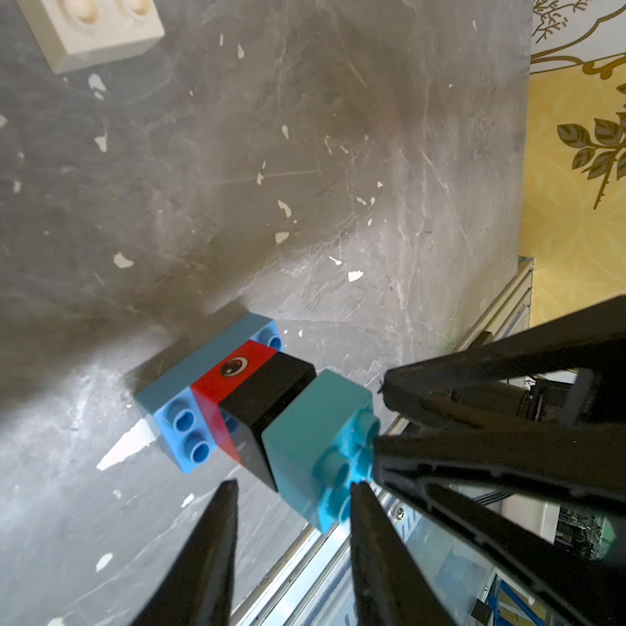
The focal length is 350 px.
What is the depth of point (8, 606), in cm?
11.8
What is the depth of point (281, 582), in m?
0.22
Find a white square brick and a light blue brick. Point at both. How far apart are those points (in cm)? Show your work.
White square brick: pixel (86, 33), depth ≈ 9.6 cm
Light blue brick: pixel (319, 437), depth ≈ 10.1 cm
Gap in the image plane ≈ 12.4 cm
Depth gap = 10.1 - 9.6 = 0.5 cm
Straight-line distance = sqrt(gap in the image plane^2 + depth gap^2) = sqrt(12.4^2 + 0.5^2) = 12.4 cm
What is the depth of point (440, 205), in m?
0.31
